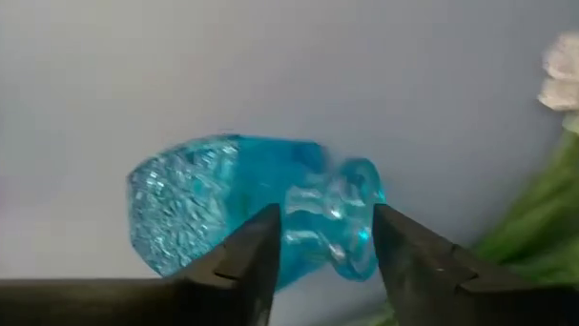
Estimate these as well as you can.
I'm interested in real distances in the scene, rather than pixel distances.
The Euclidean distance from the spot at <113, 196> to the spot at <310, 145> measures 0.201 meters.
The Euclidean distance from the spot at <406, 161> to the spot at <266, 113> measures 0.085 meters.
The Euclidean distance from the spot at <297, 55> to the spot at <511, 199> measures 0.125 meters.
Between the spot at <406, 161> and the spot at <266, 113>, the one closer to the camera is the spot at <406, 161>.
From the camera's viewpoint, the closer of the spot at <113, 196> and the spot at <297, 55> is the spot at <297, 55>.
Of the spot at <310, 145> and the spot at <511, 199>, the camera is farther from the spot at <310, 145>.
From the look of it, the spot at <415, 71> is 0.138 meters from the camera.
